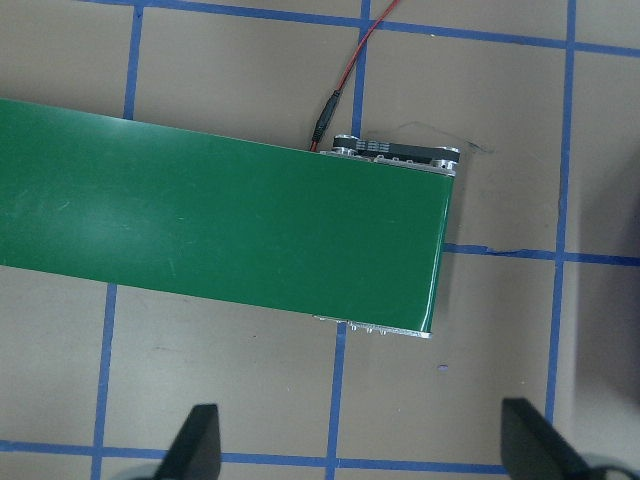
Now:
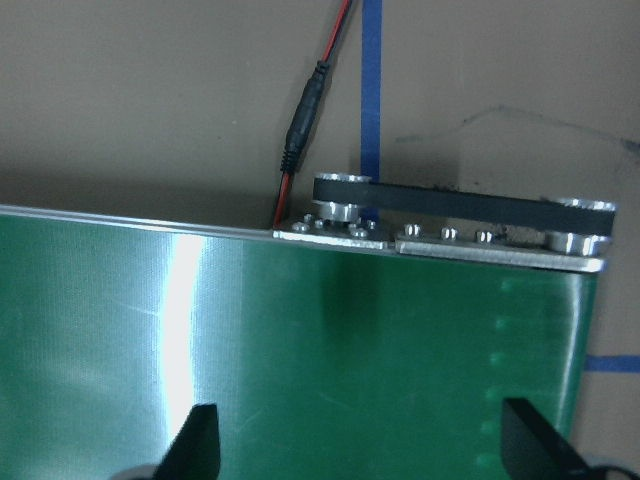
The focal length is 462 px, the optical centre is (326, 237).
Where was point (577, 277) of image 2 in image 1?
[444, 176]
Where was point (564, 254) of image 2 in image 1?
[440, 167]
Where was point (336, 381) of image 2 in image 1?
[344, 220]
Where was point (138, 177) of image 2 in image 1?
[234, 136]
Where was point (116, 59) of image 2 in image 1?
[230, 76]
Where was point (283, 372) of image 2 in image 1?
[320, 215]
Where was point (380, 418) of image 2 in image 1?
[362, 238]
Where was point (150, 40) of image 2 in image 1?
[250, 70]
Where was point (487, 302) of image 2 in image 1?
[410, 187]
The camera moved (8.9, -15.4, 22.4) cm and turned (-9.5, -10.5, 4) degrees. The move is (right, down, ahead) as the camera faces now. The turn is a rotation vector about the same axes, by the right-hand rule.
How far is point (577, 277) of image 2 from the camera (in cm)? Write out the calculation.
In image 1: (444, 176)
Lens distortion: small
Corrected for the turn = (444, 176) rotated by (9.5, 10.5, -4) degrees = (539, 76)
Shift in y = 76 - 277 = -201 px
Pixels from centre = 76 - 237 = -161 px
Depth = (focal length · move down - pixels from centre · move ahead) / shift = (462 · (-15.4) - (-161) · 22.4) / (-201) = (-7114.8 - (-3606.4)) / (-201) = -3508.4 / (-201) = 17.5 cm
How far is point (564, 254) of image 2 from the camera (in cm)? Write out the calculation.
In image 1: (440, 167)
Lens distortion: small
Corrected for the turn = (440, 167) rotated by (9.5, 10.5, -4) degrees = (534, 66)
Shift in y = 66 - 254 = -188 px
Pixels from centre = 66 - 237 = -171 px
Depth = (focal length · move down - pixels from centre · move ahead) / shift = (462 · (-15.4) - (-171) · 22.4) / (-188) = (-7114.8 - (-3830.4)) / (-188) = -3284.4 / (-188) = 17.5 cm
